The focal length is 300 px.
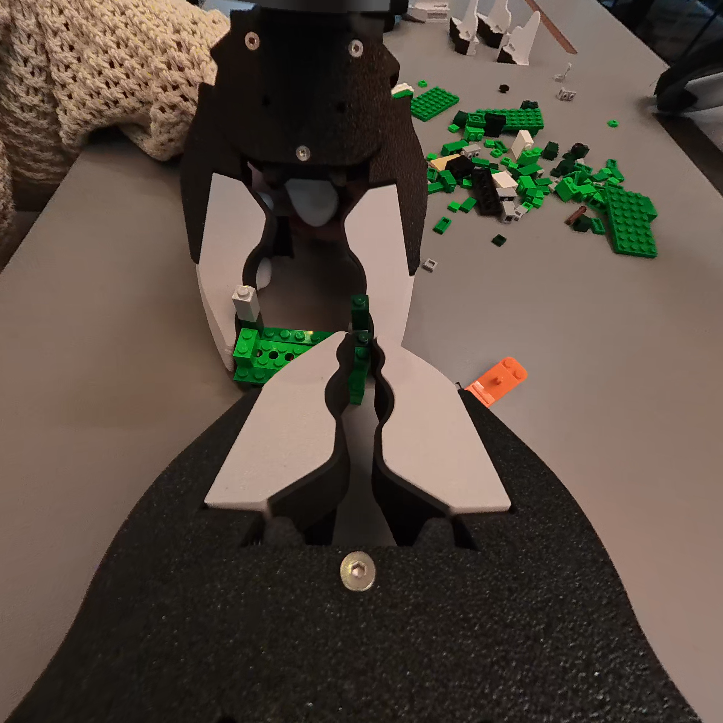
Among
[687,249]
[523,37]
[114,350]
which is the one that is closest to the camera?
[114,350]

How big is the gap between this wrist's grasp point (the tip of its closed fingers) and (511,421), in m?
0.097

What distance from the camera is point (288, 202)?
16.7 cm

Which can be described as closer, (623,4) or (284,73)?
(284,73)

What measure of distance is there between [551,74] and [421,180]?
1.410 feet

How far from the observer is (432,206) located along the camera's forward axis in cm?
24.7

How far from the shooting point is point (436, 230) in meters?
0.232

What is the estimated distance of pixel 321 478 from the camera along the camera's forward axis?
0.068m

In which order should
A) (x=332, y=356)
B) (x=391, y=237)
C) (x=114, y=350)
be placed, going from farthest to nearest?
(x=114, y=350) → (x=391, y=237) → (x=332, y=356)

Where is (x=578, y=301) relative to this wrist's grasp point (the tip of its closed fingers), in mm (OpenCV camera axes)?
(153, -33, 70)

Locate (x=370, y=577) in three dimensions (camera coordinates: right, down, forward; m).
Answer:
(0.002, 0.035, 0.050)

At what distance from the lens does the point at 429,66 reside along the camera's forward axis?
1.190ft

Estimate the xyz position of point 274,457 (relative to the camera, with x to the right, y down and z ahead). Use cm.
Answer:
(-2.1, 2.3, 7.3)

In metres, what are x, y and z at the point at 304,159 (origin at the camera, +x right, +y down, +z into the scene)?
(-0.025, -0.087, 0.130)

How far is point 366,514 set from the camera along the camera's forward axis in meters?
0.142

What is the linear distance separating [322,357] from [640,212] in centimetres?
30.8

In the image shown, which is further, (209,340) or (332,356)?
(209,340)

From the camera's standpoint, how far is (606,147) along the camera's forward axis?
31.3 cm

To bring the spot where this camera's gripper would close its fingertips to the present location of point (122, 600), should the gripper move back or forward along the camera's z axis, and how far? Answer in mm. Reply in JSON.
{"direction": "back", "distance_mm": 94}

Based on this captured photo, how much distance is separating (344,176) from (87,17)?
230 mm

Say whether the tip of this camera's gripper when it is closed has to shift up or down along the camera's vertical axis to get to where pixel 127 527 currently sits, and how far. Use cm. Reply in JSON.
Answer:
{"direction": "down", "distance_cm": 4.2}

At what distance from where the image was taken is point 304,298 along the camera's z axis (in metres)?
0.195

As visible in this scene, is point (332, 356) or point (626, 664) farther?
point (332, 356)

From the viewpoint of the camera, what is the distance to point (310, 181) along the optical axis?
151 mm

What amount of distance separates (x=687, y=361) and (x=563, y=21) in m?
0.757

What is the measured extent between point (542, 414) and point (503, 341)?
4.9cm
